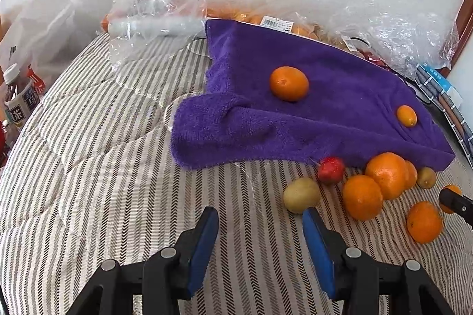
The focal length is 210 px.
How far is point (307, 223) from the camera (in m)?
0.107
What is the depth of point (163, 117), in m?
0.167
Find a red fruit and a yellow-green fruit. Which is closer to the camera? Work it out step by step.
Red fruit: at (330, 170), depth ≈ 15.3 cm
Yellow-green fruit: at (301, 195), depth ≈ 13.2 cm
Comparison: 13.2 < 15.3
Closer to the camera: yellow-green fruit
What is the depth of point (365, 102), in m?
0.266
